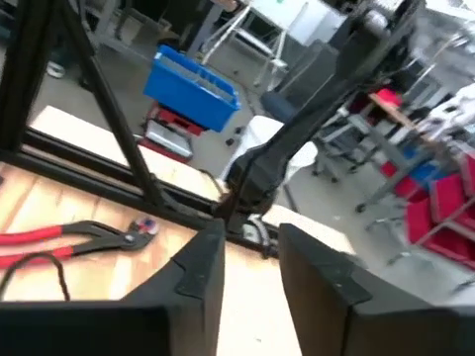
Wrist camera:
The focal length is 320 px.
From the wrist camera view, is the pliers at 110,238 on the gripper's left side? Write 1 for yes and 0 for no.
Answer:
1
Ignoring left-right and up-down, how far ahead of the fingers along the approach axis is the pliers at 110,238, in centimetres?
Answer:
27.0
